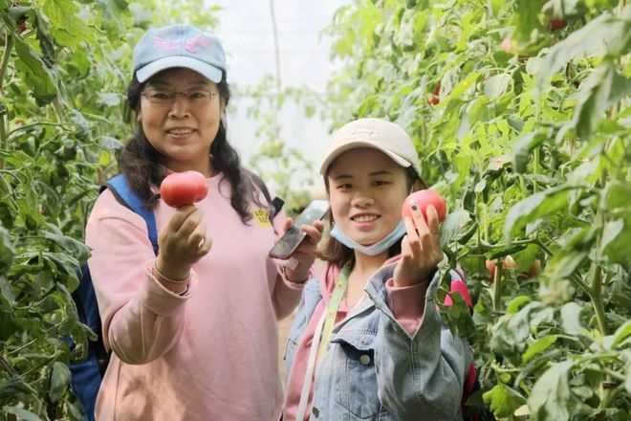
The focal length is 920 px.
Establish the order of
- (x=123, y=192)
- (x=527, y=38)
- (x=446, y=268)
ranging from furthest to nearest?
1. (x=123, y=192)
2. (x=446, y=268)
3. (x=527, y=38)

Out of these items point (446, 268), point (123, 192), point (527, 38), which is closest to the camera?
point (527, 38)

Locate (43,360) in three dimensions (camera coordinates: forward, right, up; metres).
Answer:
(1.73, -0.51, -0.28)

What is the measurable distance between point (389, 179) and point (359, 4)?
6.77 feet

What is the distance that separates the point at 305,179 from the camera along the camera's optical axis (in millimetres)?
6238

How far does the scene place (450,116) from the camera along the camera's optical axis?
1.68 meters

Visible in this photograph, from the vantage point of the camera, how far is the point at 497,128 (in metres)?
1.45

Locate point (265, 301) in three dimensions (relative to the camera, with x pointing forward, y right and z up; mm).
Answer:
(1923, -105, -192)

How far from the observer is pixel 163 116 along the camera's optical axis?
1.89m

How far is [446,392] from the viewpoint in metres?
1.39

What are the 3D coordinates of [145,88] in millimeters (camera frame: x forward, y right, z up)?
(1920, -356, 256)

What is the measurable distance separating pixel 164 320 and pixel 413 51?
112 centimetres

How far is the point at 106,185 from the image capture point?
73.5 inches

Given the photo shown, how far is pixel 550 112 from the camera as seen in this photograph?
1353 millimetres

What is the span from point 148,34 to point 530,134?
4.17 feet

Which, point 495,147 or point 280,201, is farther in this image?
point 280,201

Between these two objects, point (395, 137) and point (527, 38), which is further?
point (395, 137)

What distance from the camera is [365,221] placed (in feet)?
5.24

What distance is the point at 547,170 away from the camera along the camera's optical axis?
55.4 inches

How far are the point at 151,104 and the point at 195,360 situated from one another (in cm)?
53

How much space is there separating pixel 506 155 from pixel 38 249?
0.86m

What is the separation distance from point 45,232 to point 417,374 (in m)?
0.67

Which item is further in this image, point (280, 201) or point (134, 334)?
point (280, 201)
